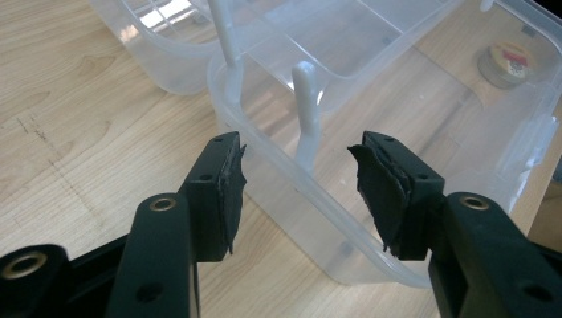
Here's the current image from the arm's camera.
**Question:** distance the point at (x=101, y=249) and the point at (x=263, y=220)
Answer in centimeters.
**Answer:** 17.8 centimeters.

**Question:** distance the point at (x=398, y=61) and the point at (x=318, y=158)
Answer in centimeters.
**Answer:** 18.6 centimeters.

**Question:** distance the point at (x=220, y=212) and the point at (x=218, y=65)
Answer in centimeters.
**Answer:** 11.3 centimeters.

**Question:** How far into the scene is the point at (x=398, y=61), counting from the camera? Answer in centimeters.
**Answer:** 36.2 centimeters.

